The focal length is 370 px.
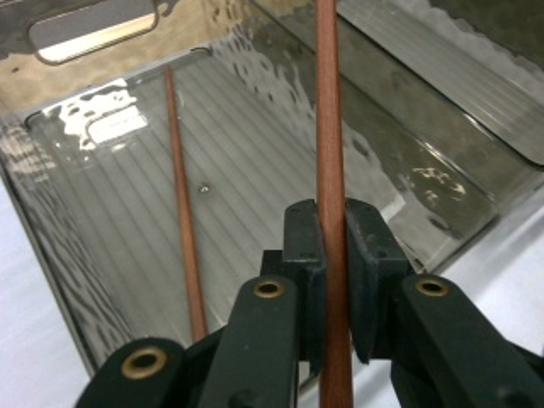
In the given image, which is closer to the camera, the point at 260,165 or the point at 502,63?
the point at 260,165

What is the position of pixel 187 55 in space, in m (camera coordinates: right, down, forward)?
(-0.069, -0.122, 0.308)

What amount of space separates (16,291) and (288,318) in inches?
7.88

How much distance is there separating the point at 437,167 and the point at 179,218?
5.69 inches

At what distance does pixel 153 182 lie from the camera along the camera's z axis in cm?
24.0

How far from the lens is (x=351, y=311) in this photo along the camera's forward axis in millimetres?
86

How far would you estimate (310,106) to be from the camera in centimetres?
22.3

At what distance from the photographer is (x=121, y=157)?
25.2 cm

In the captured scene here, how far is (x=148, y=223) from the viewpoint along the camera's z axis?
0.22m

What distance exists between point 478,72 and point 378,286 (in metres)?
0.30

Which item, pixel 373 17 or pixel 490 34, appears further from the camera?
pixel 373 17

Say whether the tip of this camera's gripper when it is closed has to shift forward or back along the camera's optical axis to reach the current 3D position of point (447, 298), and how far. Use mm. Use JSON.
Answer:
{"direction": "back", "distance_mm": 47}

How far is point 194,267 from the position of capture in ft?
0.67

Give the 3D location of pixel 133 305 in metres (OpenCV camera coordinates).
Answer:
(-0.072, 0.053, 0.198)

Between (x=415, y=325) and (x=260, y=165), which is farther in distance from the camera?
(x=260, y=165)

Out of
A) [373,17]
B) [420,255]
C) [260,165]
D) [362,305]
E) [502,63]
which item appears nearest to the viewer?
[362,305]

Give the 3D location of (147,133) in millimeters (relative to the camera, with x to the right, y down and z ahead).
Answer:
(-86, -49, 263)

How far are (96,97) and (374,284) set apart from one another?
0.28 m

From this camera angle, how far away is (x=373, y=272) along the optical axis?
75mm

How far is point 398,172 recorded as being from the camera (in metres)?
0.18

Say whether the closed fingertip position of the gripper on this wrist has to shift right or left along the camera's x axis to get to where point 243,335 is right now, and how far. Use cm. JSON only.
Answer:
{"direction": "left", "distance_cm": 2.2}

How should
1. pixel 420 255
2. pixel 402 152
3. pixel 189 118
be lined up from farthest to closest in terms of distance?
pixel 189 118
pixel 420 255
pixel 402 152

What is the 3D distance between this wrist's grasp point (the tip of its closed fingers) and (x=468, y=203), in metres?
0.08

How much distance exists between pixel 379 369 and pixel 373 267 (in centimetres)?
13.0

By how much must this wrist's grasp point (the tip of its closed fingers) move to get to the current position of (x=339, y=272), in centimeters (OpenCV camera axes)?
(-0.1, 1.0, -2.1)

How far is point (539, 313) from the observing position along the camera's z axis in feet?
0.63

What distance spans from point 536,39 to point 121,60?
0.31m
